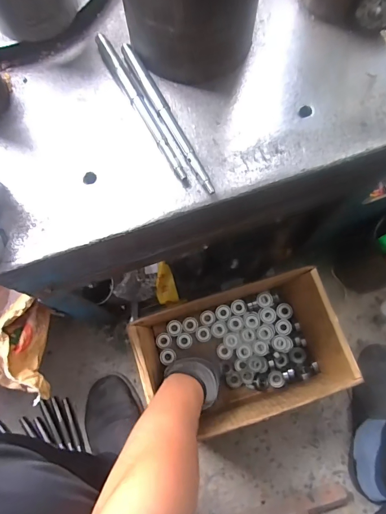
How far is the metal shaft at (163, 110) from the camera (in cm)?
34.5
